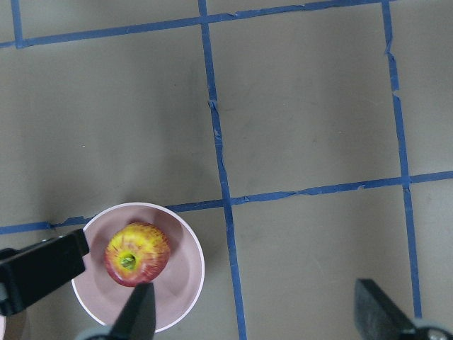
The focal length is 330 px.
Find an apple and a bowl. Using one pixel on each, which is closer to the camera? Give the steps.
Apple: pixel (137, 251), depth ~ 36.3 cm
Bowl: pixel (178, 285), depth ~ 43.0 cm
Compare the depths: 36.3 < 43.0
Closer: apple
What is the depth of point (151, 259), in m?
0.363
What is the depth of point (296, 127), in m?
0.427
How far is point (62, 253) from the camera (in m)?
0.211
